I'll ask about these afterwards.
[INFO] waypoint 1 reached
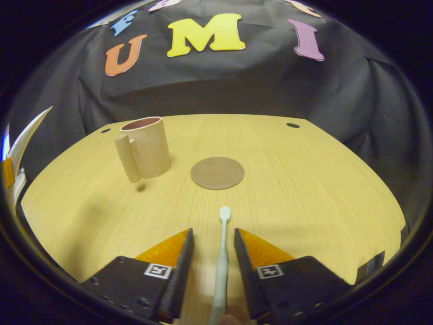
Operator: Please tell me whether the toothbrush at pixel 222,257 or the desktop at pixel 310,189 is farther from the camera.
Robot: The desktop sits farther back.
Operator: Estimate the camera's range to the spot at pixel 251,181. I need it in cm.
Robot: The camera is 22.3 centimeters from the spot at pixel 251,181.
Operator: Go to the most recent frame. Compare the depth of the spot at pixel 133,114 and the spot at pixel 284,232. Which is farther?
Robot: That would be the spot at pixel 133,114.
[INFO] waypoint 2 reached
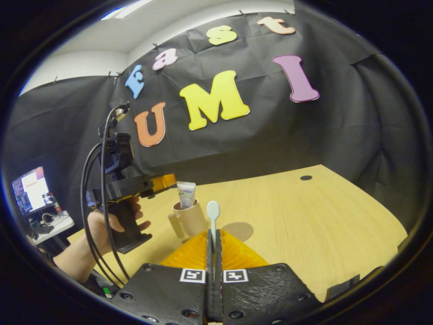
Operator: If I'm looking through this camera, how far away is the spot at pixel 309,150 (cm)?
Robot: About 58.8 centimeters from the camera.
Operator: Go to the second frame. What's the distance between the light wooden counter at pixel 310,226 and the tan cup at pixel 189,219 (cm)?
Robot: approx 28.8 centimeters
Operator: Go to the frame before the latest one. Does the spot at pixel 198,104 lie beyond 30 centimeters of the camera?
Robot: yes
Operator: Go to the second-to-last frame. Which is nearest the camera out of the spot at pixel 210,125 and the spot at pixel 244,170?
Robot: Closer: the spot at pixel 244,170
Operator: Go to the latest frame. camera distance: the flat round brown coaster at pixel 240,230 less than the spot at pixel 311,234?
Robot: no
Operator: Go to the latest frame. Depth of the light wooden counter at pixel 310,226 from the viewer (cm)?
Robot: The light wooden counter at pixel 310,226 sits about 24.7 centimeters away.
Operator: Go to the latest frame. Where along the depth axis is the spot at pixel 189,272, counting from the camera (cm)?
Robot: Estimated at 6.2 centimeters.
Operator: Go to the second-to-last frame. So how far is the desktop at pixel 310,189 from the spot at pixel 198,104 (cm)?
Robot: Close to 58.9 centimeters.
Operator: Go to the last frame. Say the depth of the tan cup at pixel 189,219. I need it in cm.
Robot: About 31.7 centimeters.
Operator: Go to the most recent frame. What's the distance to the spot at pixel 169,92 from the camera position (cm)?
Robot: About 80.9 centimeters.
